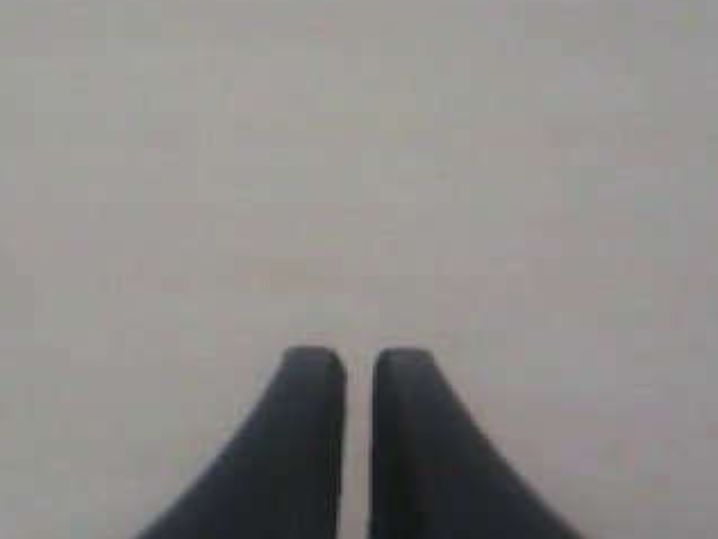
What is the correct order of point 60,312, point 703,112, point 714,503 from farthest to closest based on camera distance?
point 703,112
point 60,312
point 714,503

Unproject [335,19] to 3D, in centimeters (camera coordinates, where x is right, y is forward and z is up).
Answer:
(-1.3, 59.1, 13.4)

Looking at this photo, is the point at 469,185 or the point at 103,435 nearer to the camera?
the point at 103,435

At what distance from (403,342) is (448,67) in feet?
0.66

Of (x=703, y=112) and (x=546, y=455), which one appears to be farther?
(x=703, y=112)

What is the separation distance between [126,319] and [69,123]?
5.73 inches

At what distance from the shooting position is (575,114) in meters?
0.51

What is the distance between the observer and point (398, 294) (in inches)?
16.16

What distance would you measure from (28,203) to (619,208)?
0.24 meters

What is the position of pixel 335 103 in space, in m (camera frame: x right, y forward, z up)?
(-0.011, 0.520, 0.078)

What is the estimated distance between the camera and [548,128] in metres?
0.50

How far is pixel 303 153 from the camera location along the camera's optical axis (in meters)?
0.49

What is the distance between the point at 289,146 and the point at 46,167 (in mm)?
106

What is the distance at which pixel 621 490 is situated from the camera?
338 mm

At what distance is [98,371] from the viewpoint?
0.39 meters

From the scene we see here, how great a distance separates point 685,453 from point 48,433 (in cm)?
19.9

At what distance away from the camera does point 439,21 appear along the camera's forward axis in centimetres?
58.4

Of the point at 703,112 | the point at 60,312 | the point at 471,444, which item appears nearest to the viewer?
the point at 471,444

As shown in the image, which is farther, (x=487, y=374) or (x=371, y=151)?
(x=371, y=151)

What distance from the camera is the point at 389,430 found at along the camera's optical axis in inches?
3.78

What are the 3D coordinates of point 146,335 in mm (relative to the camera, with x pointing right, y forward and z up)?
(-75, 398, -23)

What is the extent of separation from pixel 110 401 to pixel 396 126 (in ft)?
0.64

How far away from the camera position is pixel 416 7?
597mm
